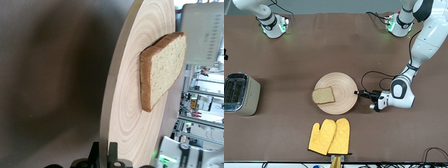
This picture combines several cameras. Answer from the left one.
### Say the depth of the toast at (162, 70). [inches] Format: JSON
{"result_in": 11.2}

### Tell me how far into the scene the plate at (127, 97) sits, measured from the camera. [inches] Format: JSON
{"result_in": 9.1}

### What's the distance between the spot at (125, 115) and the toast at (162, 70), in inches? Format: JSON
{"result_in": 4.1}

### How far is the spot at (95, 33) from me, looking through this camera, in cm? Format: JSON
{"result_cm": 22.3}

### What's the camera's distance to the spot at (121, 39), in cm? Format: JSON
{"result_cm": 14.9}

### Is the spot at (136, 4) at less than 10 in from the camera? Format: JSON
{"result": true}

